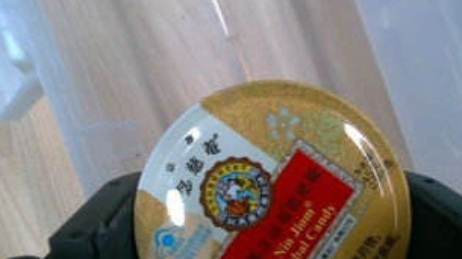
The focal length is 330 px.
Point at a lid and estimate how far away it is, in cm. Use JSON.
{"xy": [271, 205], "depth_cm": 7.3}
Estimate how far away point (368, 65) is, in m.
0.253
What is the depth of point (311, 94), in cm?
7.2
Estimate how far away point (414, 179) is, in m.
0.085
